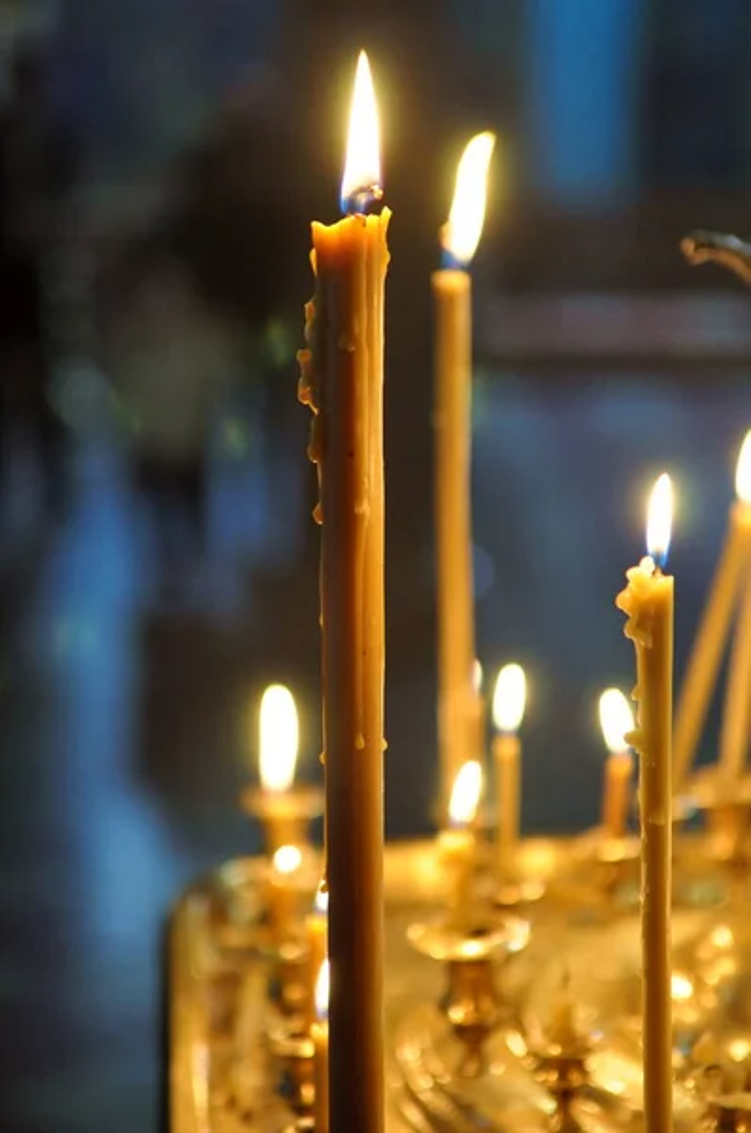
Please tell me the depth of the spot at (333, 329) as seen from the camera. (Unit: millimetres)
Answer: 379 mm
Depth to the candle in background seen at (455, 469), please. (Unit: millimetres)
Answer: 560 mm
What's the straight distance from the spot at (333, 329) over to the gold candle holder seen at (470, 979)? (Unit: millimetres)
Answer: 186 mm
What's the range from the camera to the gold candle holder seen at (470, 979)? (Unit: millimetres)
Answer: 509 mm
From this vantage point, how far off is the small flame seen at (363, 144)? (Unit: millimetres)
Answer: 401 mm
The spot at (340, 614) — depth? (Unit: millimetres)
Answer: 387 mm
